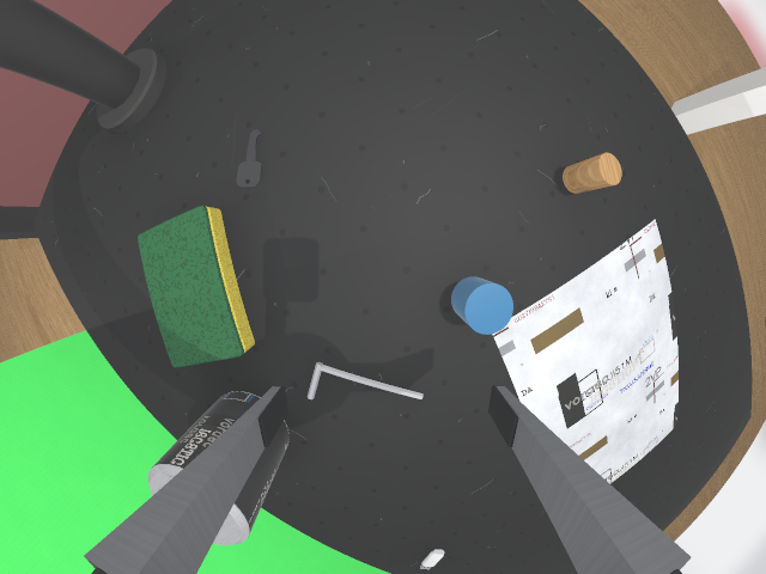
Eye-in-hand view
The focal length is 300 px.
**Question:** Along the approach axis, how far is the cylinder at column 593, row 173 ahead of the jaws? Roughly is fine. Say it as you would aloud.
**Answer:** Five centimetres

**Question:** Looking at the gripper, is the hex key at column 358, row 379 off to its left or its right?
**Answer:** Left

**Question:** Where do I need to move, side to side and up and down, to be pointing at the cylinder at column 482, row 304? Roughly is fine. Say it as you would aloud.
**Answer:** Right six centimetres and up four centimetres

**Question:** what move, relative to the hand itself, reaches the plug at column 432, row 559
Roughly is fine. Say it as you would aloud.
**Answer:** Right five centimetres, down twenty-eight centimetres and forward eight centimetres

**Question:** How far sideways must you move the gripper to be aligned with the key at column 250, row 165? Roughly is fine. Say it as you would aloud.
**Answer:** Left ten centimetres

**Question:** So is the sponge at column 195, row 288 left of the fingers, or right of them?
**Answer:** Left

